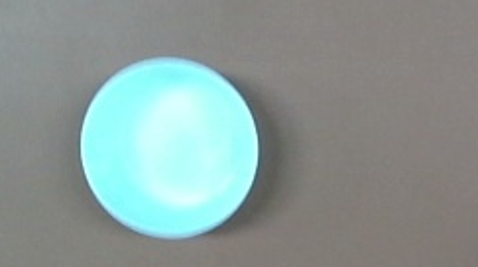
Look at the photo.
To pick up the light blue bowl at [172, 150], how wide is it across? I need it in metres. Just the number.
0.122
